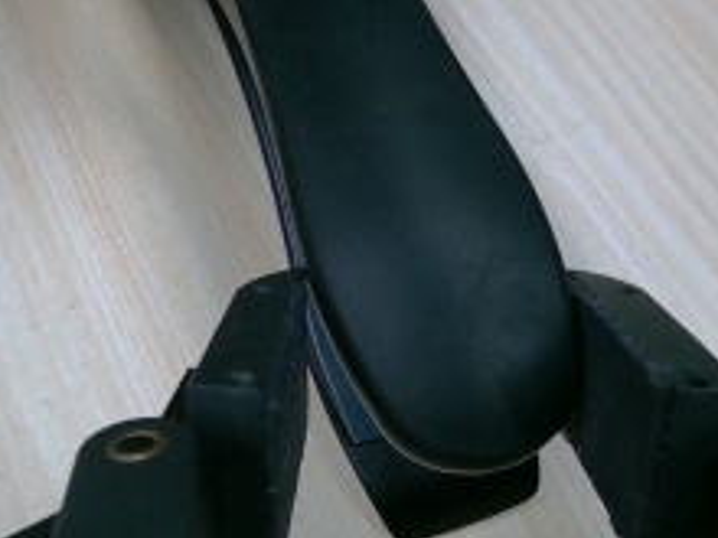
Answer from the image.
How far does point x=109, y=500 lie from the point of view of this shot, in millimeters? No need to be exact. Reply in plain English.
Roughly 61mm from the viewpoint.
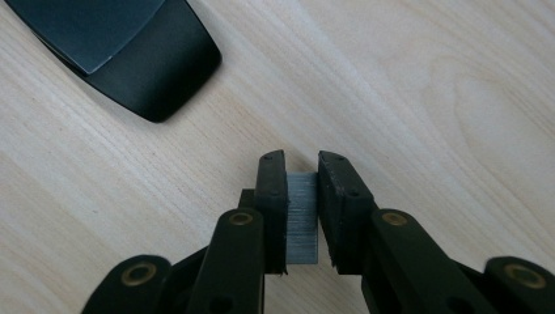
How far does point x=338, y=232 lie from the point of view of this shot, in millimeters? No need to be exact. Reply in plain English.
Roughly 74mm from the viewpoint.
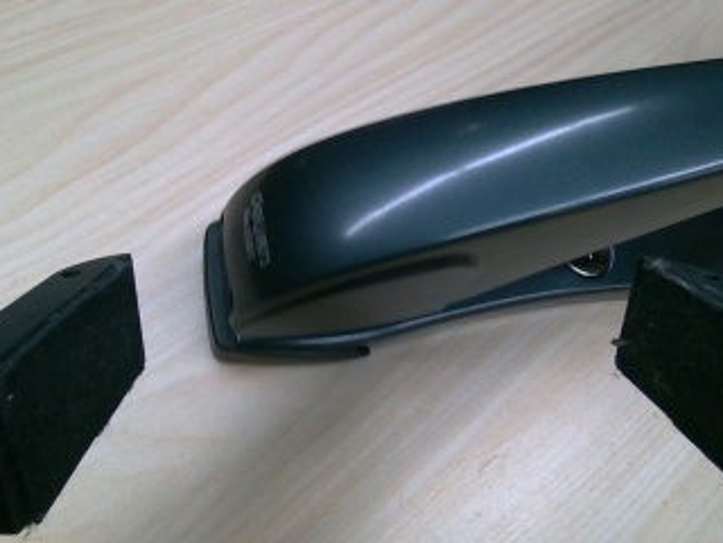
How far does point x=669, y=451 lie from the point of view of this shot, in millimeters? No need to be exact. Reply in plain English.
Roughly 176mm from the viewpoint.
